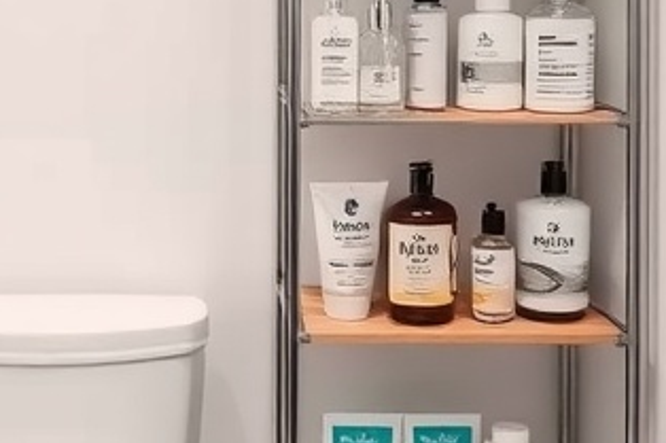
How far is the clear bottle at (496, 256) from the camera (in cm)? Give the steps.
Edges: (493, 202), (493, 324)
True size ≈ 15.3 cm
Apparent size = 324 - 202 = 122 px
Focal length ≈ 1410 px
Distance from the camera = focal length · true size / apparent size = 1410 · 15.3 / 122 = 176.8 cm
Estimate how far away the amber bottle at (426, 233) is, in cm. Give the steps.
Edges: (420, 161), (420, 327)
True size ≈ 20.7 cm
Apparent size = 327 - 161 = 166 px
Distance from the camera = focal length · true size / apparent size = 1410 · 20.7 / 166 = 175.8 cm
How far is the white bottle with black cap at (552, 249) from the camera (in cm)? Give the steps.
Edges: (552, 159), (552, 320)
True size ≈ 20.2 cm
Apparent size = 320 - 159 = 161 px
Distance from the camera = focal length · true size / apparent size = 1410 · 20.2 / 161 = 176.9 cm
